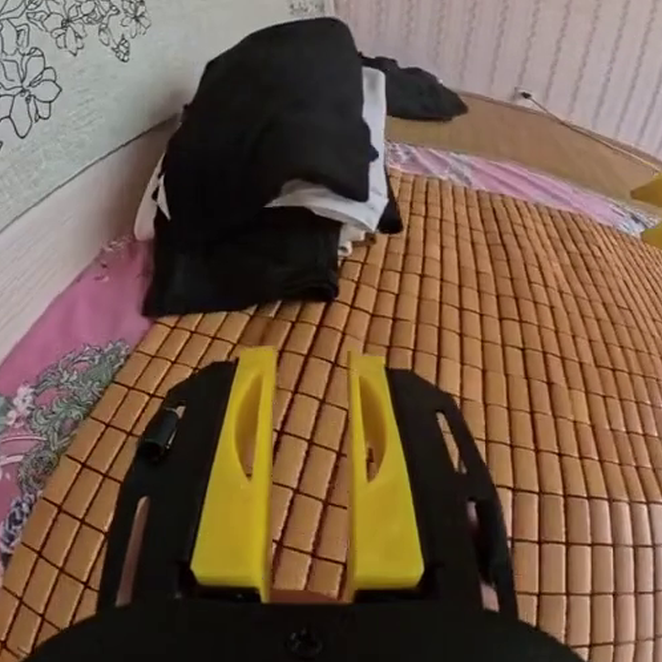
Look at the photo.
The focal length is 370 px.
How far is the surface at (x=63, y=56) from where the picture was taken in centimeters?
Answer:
32.3 centimetres
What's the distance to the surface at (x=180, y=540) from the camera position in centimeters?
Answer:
6.2 centimetres
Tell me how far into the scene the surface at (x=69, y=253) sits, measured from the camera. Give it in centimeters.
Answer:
43.5 centimetres
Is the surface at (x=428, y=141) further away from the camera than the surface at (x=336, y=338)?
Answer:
yes
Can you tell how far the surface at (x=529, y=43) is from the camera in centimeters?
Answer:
129.5 centimetres
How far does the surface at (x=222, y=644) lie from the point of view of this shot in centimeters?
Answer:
4.2 centimetres
